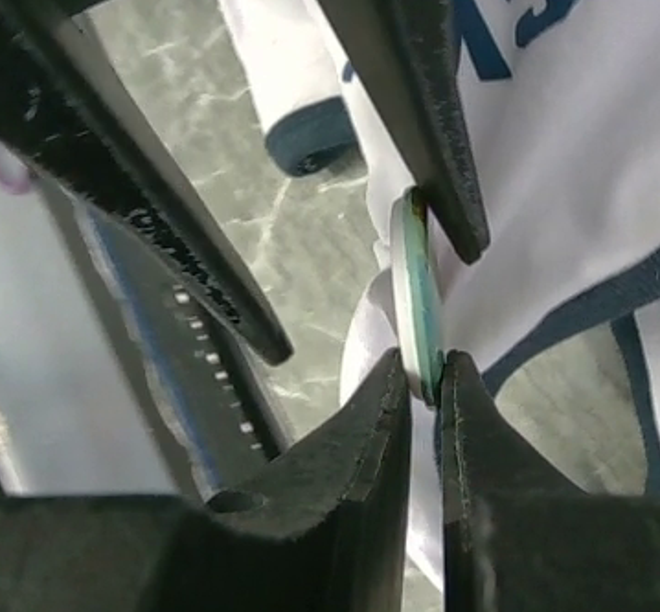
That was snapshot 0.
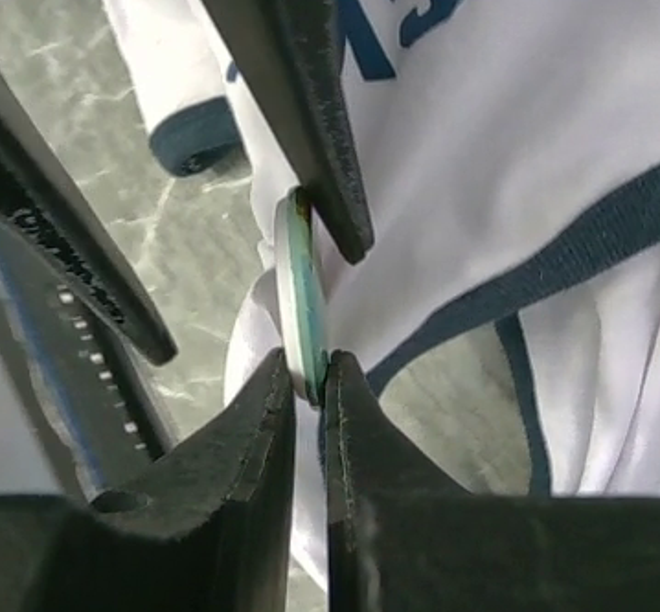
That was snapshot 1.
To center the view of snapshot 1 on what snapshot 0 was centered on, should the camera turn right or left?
left
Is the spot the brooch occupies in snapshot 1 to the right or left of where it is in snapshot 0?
left
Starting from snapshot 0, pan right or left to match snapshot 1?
right
